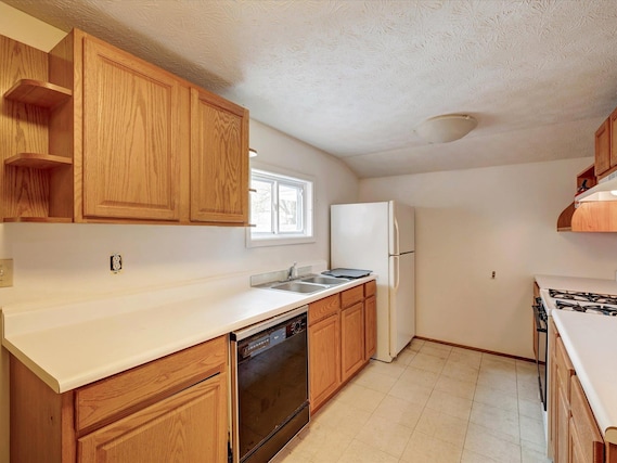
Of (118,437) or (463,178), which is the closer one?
(118,437)

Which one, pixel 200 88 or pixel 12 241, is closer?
pixel 12 241

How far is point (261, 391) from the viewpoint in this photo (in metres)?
1.62

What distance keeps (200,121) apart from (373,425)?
7.45 ft

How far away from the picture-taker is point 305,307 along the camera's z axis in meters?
1.96

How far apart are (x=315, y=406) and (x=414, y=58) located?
230cm

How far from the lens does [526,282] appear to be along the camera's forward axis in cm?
297

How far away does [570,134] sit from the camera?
2.43 metres

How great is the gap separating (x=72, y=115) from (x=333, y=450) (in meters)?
2.22

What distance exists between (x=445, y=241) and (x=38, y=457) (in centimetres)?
353

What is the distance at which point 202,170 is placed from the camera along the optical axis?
1.69 meters

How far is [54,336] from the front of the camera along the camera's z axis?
1.30 meters

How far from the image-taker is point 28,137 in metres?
1.35

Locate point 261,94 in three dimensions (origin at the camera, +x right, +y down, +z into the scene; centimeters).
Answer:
(-30, -91, 197)

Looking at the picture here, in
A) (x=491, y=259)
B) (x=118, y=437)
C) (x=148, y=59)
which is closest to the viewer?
(x=118, y=437)

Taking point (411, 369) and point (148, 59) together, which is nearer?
point (148, 59)

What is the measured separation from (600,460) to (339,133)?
2.51 m

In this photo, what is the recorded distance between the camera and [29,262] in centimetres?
136

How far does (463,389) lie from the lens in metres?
2.46

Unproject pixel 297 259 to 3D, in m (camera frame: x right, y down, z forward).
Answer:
(-0.10, 0.28, 2.90)

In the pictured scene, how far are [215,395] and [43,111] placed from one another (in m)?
1.51

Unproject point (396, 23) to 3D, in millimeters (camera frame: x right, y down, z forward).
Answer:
(377, -889, 1244)

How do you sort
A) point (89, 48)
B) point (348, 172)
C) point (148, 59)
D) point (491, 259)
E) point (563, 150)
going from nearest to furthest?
point (89, 48), point (148, 59), point (563, 150), point (491, 259), point (348, 172)
